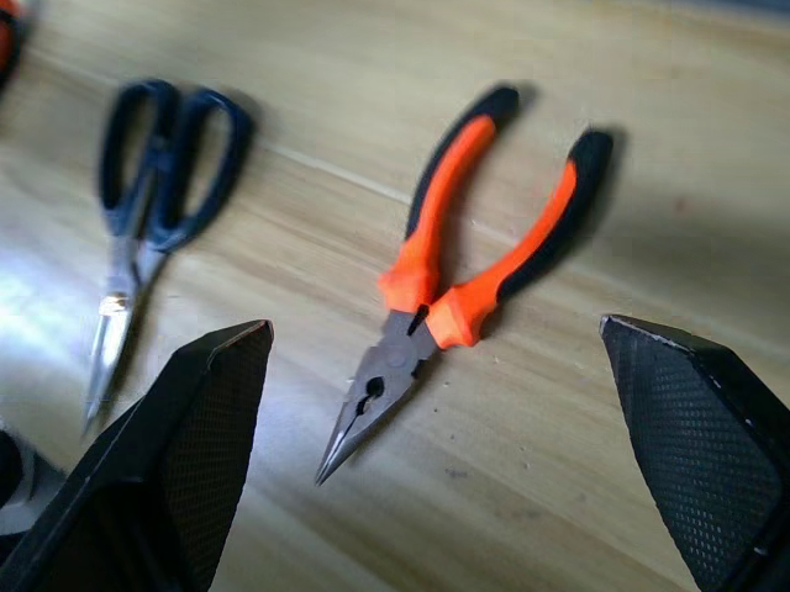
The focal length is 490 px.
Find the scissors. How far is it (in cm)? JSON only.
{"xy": [149, 225], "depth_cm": 23.3}
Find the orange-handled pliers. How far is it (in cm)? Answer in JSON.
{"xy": [424, 323], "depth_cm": 17.9}
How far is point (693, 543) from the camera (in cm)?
7.2
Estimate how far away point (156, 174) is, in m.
0.235
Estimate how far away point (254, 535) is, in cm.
20.4
